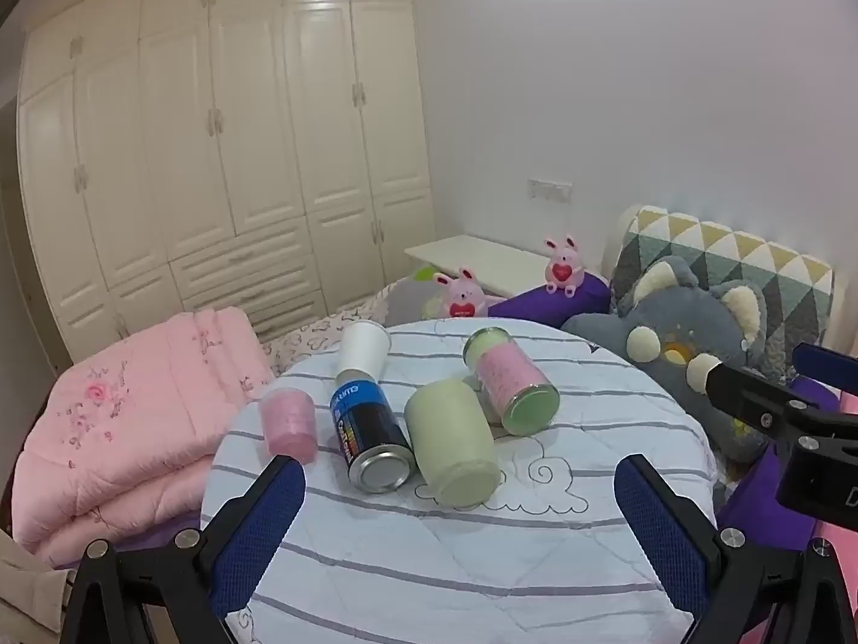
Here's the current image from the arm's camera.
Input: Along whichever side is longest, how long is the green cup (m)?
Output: Roughly 0.120 metres.
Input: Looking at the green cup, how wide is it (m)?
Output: Somewhere near 0.070 metres.
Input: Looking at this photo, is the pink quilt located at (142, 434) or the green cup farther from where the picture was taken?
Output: The pink quilt is deeper.
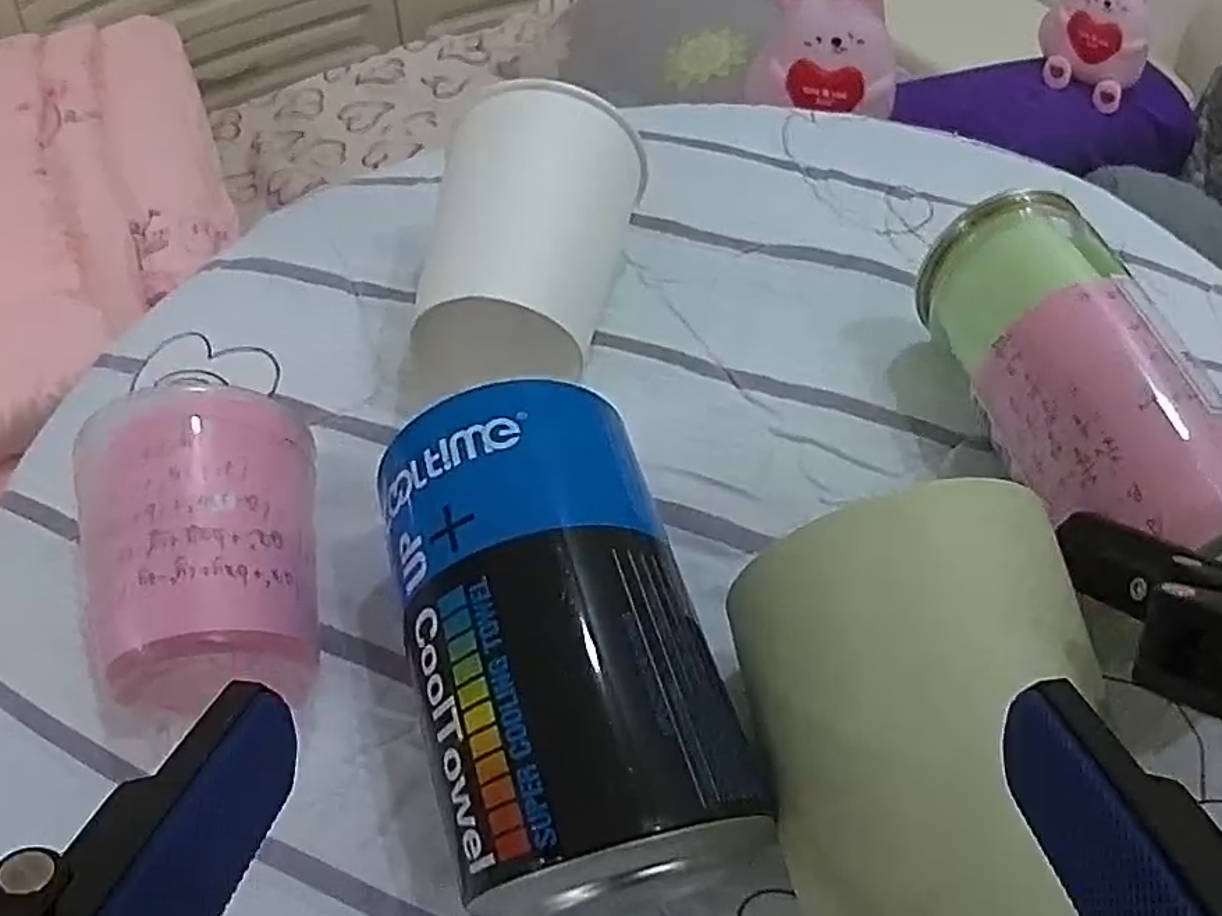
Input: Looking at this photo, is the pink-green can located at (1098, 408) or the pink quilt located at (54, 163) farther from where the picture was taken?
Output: The pink quilt is deeper.
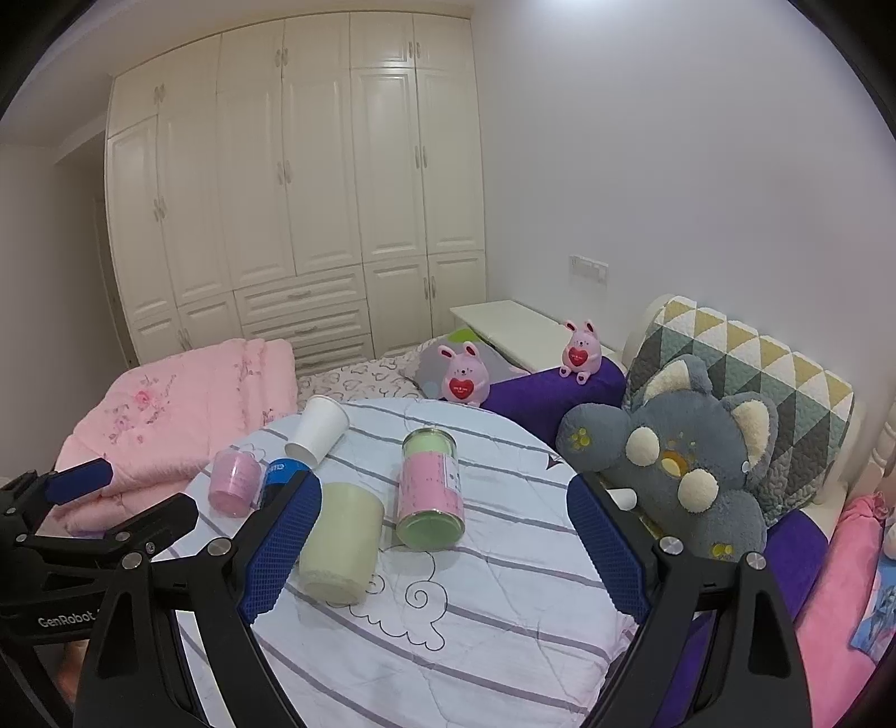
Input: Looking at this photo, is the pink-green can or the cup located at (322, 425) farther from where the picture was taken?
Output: The cup is deeper.
